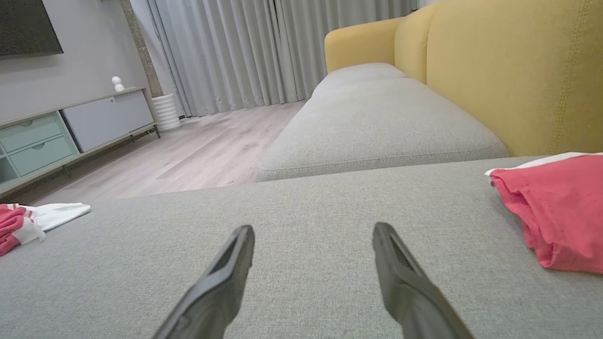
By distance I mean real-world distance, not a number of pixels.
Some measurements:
Now find how far the spot at column 517, row 324 is from the spot at column 13, row 194.
113.8 in.

Which is farther from the spot the photo was taken from, the spot at column 450, row 72 or the spot at column 13, row 194?
The spot at column 13, row 194.

What's the distance from my viewpoint to the spot at column 408, row 49?
75.7 in.

Compare the depth of the spot at column 523, row 146 and the spot at column 121, row 66; which is closer to the camera?
The spot at column 523, row 146.

Looking at this photo, is the spot at column 517, row 324 or the spot at column 285, row 259 farther from where the picture was taken?
The spot at column 285, row 259.

Please estimate how far the spot at column 408, row 49 lies from the spot at column 121, row 66.
111.0 in.

Estimate how far the spot at column 285, row 259 lies from the spot at column 523, row 146 in the physical scene.
22.7 in.

